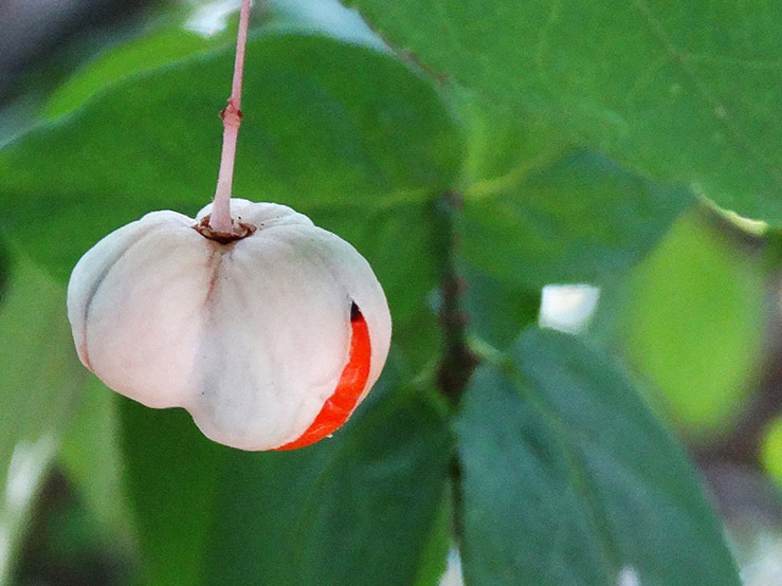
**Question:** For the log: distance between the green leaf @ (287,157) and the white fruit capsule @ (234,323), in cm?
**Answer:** 1.6 cm

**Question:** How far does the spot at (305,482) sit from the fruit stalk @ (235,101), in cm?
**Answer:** 2.3 cm

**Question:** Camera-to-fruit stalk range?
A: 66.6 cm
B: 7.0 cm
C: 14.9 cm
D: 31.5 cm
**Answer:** B

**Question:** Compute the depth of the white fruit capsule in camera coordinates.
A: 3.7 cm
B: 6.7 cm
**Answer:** B

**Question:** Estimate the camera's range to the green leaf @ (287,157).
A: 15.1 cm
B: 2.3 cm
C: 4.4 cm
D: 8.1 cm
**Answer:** D

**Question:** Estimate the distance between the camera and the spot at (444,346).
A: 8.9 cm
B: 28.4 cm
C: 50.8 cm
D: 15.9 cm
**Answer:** A

